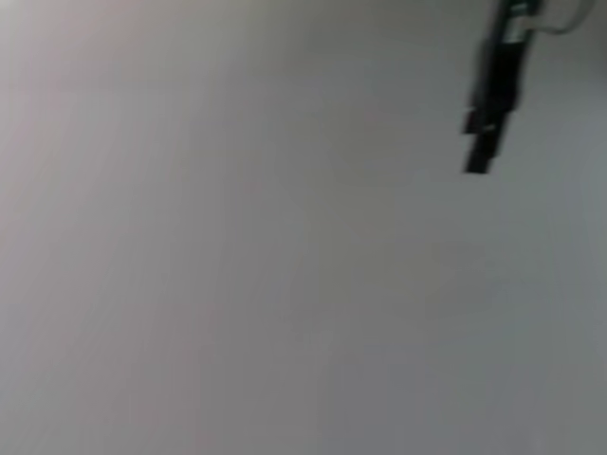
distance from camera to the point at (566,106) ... 0.518 m.
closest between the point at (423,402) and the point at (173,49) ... The point at (423,402).
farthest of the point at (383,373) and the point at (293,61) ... The point at (293,61).
